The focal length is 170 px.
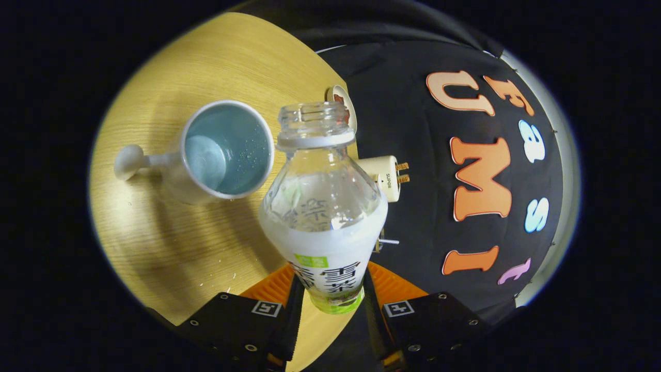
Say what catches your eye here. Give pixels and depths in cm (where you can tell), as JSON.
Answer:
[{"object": "plug", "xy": [384, 177], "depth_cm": 37.6}, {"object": "cup", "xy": [224, 150]}, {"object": "wooden tabletop", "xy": [170, 243]}]

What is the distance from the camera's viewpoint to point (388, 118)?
609mm

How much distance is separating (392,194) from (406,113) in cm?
44.3

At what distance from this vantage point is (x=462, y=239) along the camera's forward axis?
51.2 centimetres

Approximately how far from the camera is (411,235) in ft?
2.00

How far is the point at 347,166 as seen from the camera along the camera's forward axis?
0.08 metres

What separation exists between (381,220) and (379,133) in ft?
2.12

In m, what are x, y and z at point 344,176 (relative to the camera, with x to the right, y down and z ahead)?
(0.004, -0.008, 0.074)

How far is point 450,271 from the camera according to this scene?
53.6 cm

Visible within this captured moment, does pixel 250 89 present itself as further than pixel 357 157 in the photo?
No

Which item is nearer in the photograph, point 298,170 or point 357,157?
point 298,170

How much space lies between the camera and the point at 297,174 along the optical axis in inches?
2.82

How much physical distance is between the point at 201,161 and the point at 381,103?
70.8cm

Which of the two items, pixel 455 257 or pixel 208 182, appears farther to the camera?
pixel 455 257

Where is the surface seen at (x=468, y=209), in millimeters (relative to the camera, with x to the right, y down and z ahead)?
(503, 73, 496)

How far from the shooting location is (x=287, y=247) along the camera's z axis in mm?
70

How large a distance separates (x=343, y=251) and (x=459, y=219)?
25.82 inches

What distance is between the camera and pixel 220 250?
163mm
